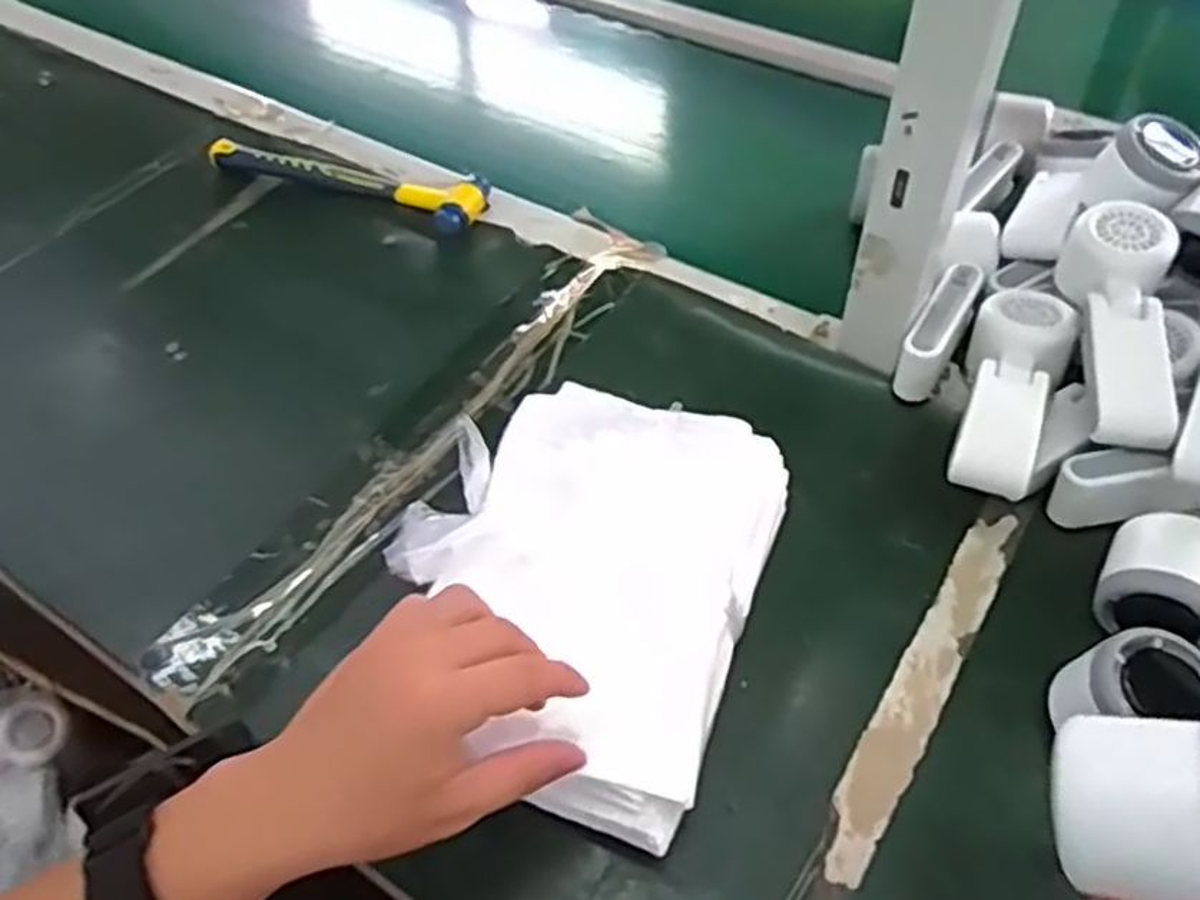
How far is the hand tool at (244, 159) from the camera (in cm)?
75.7
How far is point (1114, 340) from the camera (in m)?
0.51
